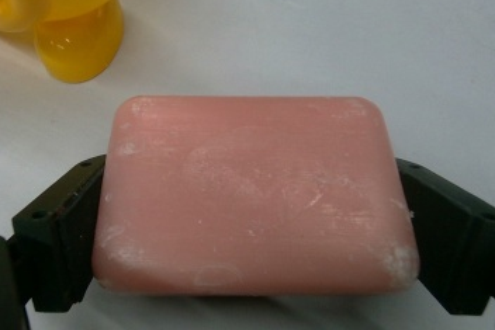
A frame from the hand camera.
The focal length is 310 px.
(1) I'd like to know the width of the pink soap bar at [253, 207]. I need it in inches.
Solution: 1.8 inches
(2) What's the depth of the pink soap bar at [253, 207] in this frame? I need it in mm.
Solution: 66 millimetres
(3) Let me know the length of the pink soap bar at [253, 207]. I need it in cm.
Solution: 6.8 centimetres
